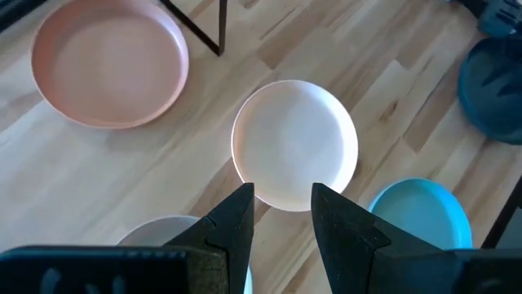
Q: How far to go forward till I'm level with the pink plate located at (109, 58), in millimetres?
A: 277 mm
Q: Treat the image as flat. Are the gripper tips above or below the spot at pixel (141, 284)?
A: Above
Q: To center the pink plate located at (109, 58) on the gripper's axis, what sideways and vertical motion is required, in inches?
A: Left 8.6 in; up 2.0 in
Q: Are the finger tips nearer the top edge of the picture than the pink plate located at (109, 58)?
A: No
